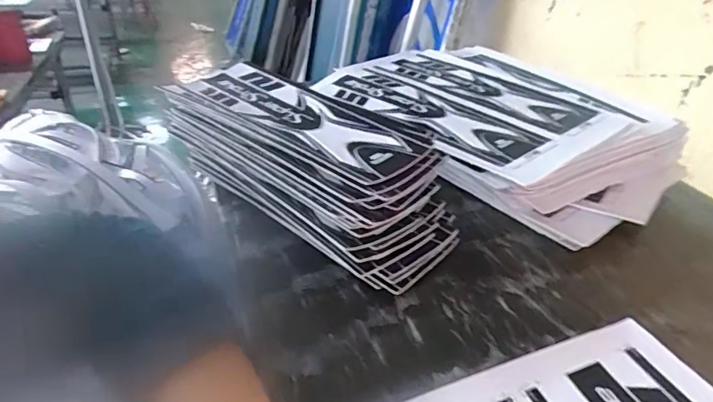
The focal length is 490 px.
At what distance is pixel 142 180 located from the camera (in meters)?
0.61

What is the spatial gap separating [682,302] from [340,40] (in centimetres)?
234.5

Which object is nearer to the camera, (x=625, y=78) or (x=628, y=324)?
(x=628, y=324)

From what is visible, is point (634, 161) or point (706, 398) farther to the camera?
point (634, 161)

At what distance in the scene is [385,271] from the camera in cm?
36.7

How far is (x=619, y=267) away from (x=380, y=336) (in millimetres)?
215

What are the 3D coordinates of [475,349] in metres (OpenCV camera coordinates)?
(0.082, 0.102, 0.334)

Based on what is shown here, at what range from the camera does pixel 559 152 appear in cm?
45.8

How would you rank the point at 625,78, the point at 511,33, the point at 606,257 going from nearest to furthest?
the point at 606,257
the point at 625,78
the point at 511,33

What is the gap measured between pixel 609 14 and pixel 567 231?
93.3cm

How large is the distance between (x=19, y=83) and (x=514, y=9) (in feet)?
5.00

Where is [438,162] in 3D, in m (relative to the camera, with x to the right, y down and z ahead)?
(0.067, -0.032, 0.398)

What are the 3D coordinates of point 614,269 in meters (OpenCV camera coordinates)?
(0.214, 0.056, 0.402)

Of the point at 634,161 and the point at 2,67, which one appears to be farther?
the point at 2,67

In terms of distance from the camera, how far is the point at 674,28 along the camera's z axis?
0.99 meters

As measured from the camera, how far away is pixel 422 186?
1.289 ft

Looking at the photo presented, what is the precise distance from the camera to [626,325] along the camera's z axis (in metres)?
0.36

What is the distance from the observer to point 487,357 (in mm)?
328

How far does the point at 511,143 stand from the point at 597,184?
0.09 metres

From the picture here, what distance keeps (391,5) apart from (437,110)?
1.65 metres

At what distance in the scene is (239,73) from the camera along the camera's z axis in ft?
1.75

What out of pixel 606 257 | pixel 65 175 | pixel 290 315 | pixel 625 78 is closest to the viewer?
pixel 290 315

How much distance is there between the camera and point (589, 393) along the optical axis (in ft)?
1.00
